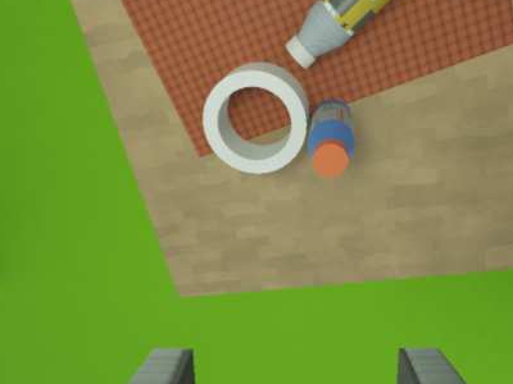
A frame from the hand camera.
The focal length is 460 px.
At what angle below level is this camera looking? approx. 64 degrees
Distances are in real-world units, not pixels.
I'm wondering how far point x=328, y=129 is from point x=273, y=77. approx. 3.2 inches
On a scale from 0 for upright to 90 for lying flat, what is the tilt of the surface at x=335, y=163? approx. 90 degrees
